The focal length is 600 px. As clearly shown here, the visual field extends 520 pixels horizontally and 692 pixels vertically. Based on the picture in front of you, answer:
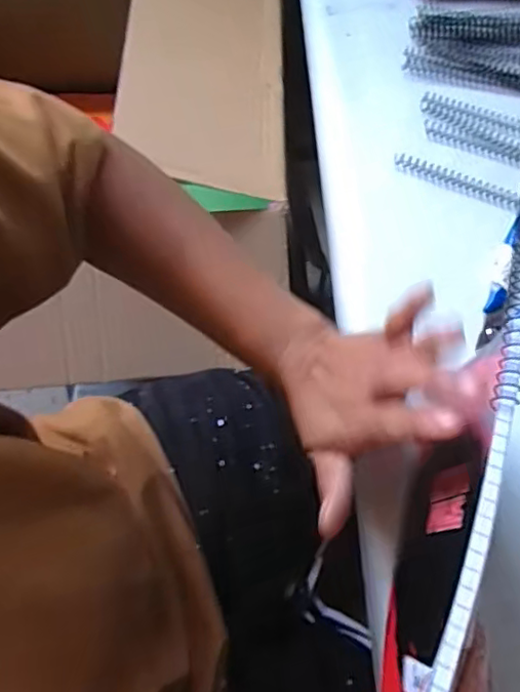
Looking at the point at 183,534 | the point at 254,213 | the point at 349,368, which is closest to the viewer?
the point at 349,368

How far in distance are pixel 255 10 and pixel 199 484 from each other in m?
0.490

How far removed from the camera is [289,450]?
0.562m

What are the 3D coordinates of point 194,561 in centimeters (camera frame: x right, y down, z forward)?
(-3.7, 14.2, 49.1)

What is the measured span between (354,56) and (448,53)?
91mm

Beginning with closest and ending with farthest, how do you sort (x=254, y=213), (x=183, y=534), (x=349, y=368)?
(x=349, y=368), (x=183, y=534), (x=254, y=213)

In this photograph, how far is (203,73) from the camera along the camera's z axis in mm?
659

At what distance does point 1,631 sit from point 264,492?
0.937ft

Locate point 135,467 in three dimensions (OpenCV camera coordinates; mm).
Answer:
(-83, 81, 516)

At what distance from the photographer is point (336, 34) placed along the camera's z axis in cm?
53.5

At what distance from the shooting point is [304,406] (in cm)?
36.1

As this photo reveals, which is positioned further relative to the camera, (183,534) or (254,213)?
(254,213)

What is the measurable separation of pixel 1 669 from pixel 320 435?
6.14 inches

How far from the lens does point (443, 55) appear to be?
20.02 inches

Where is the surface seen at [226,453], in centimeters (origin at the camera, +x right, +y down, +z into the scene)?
(-1.9, 8.0, 54.9)

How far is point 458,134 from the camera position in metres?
0.482

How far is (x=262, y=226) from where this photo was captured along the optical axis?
0.614m

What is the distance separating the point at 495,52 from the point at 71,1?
53.4cm

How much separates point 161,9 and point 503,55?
36.9 centimetres

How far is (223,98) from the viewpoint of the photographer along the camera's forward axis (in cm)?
66.9

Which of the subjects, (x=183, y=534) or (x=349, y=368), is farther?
(x=183, y=534)

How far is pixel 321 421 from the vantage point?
349 millimetres
